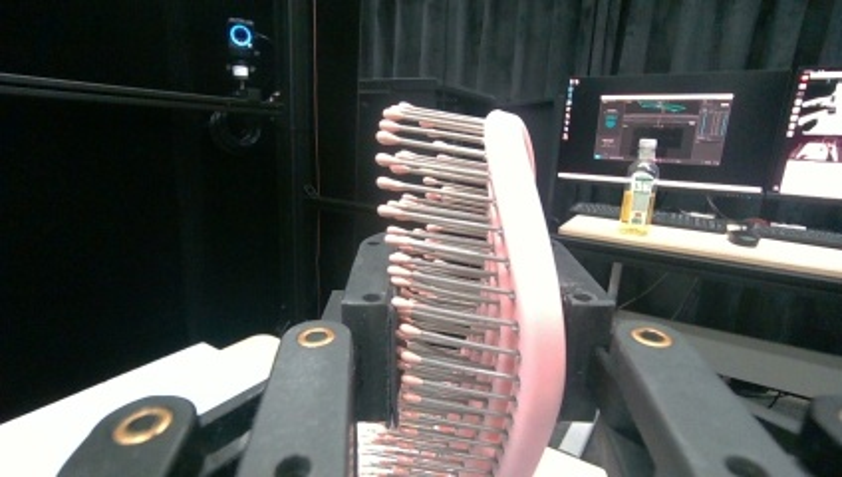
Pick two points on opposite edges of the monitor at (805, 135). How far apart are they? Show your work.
Real span ≈ 35.4 cm
Edge pixels: (805, 68), (805, 197)
Span in the image = 197 - 68 = 129 px
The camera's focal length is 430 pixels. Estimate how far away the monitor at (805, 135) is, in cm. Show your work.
Depth = focal length × real span / span in the image = 430 × 35.4 / 129 = 118.0 cm
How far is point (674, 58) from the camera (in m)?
1.660
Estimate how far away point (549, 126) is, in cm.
152.6
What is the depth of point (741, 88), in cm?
124.7
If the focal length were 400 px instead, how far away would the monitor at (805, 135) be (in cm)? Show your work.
Depth = focal length × real span / span in the image = 400 × 35.4 / 129 = 109.8 cm
